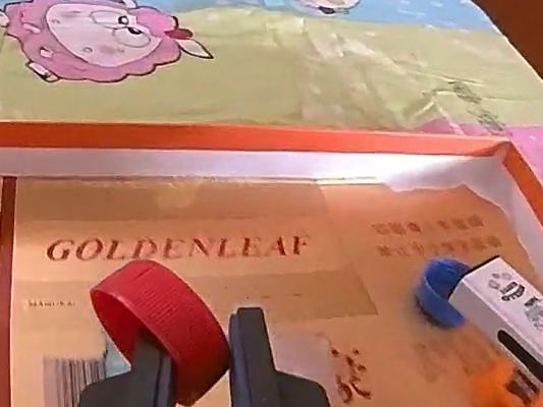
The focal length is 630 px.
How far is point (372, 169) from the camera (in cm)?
31.3
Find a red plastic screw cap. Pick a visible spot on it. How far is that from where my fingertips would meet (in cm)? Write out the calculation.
Where the fingertips would meet: at (206, 329), depth ≈ 13.1 cm
Red plastic screw cap: at (141, 297), depth ≈ 11.0 cm
Ahead = object depth − fingertip depth = 11.0 − 13.1 = -2.1 cm
Right of the fingertips ≈ -1.2 cm
Down from the fingertips ≈ -1.1 cm
Straight-line distance = √(ahead² + right² + down²) = √((-2.1)² + (-1.2)² + (-1.1)²) = 2.7 cm
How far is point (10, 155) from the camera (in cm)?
26.7
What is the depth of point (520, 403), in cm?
21.5
